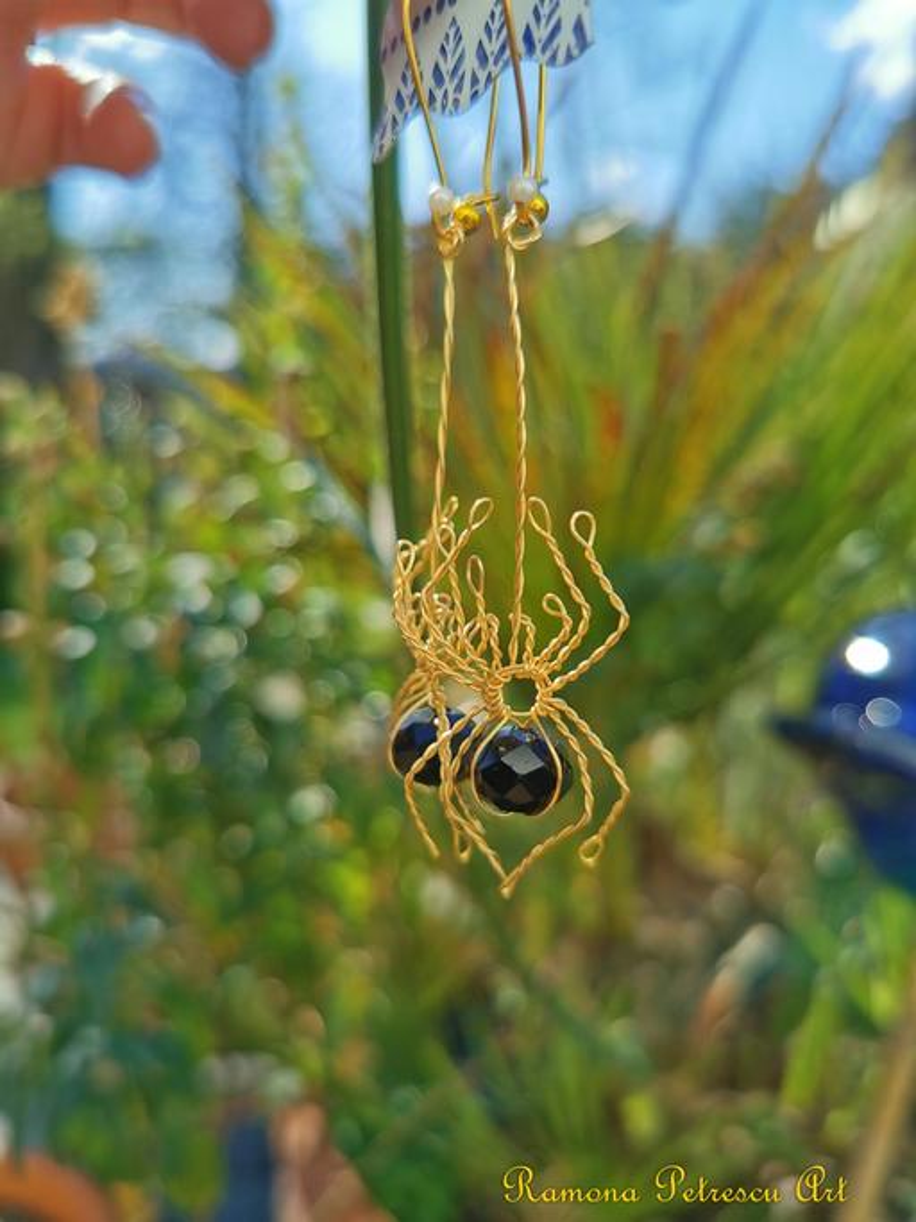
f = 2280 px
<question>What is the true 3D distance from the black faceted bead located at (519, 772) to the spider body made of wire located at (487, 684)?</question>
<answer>1.1 centimeters</answer>
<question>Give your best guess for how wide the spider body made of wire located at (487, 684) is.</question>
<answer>2.2 centimeters</answer>
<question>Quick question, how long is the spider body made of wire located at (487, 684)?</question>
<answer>3.9 centimeters</answer>
